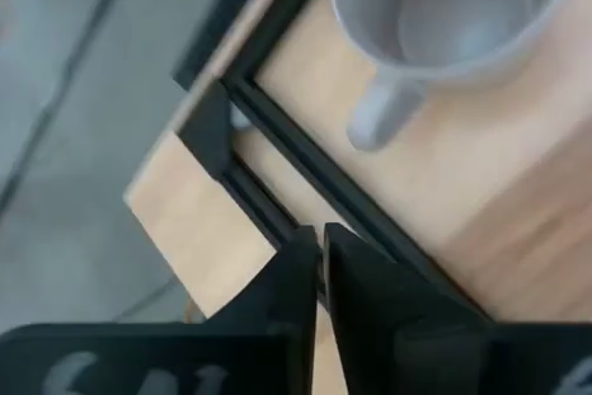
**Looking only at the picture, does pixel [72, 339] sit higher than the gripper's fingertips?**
No.

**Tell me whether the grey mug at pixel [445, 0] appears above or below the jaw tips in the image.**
Above.

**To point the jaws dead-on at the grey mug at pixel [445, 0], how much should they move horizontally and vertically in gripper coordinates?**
3.8 in right / 2.7 in up.

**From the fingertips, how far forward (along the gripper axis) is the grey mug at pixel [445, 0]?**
About 7.5 in.

